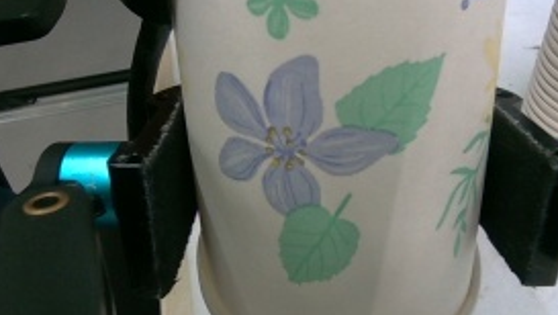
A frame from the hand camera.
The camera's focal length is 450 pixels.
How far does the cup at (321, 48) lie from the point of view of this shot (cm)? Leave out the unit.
6.4
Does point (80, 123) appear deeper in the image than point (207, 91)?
Yes
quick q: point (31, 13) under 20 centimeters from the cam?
No
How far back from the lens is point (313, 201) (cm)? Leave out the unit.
7.6
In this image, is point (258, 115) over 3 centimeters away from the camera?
Yes
